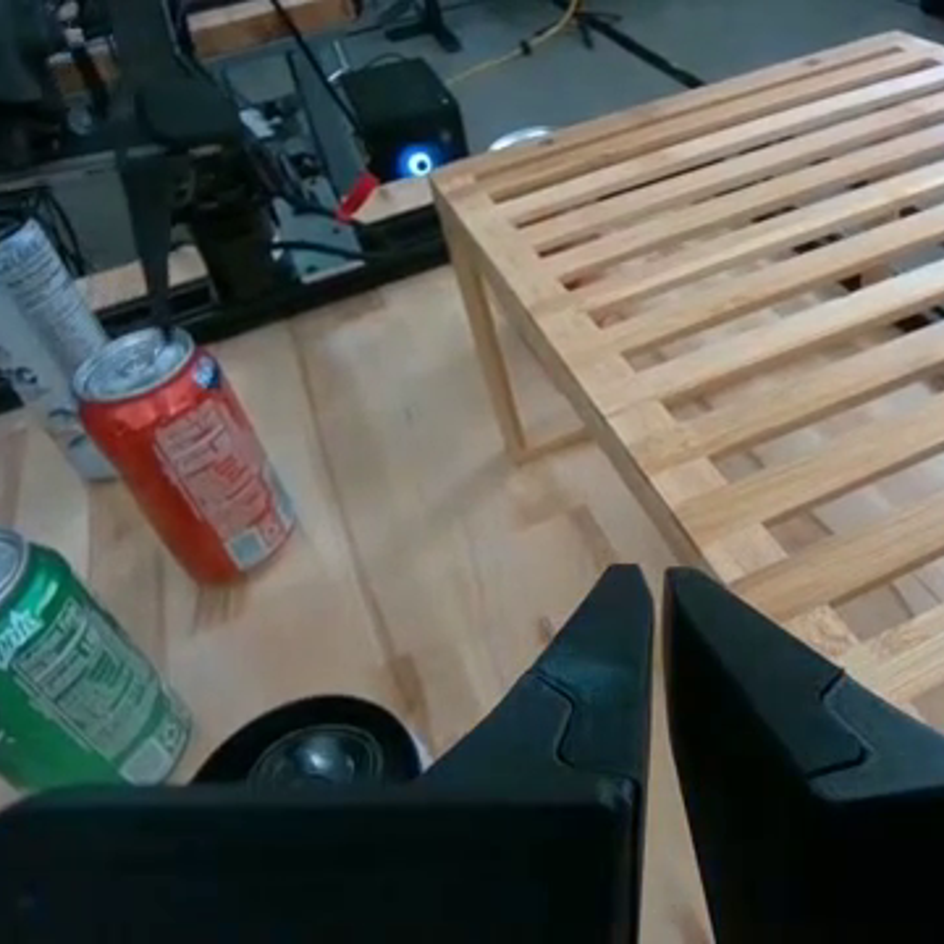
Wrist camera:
If you stood opposite the camera facing the lens, which side is the red can at (166, 423) on, right or left?
right

Splitting the photo down the middle, which half would be wrong to throw away if the green can at (9, 654) is needed, left or right?
left

Is the left half of the image free of the red can at (166, 423)?
no

